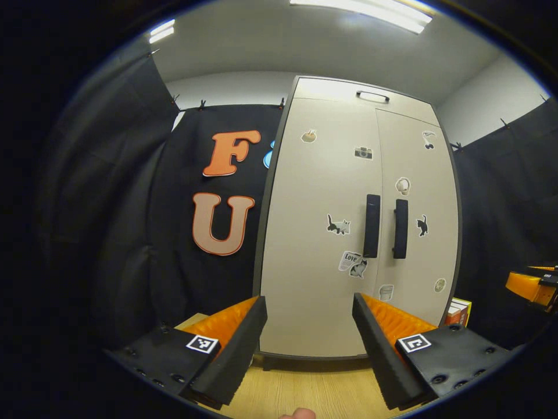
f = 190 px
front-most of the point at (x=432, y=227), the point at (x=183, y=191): point at (x=432, y=227)
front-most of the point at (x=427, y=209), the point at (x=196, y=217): point at (x=427, y=209)
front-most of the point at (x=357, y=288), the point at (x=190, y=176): point at (x=357, y=288)
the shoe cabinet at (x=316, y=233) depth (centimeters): 38.0
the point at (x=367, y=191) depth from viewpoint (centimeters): 38.4
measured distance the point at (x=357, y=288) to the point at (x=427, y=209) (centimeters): 28.5
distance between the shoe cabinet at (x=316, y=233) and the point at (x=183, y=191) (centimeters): 81.7
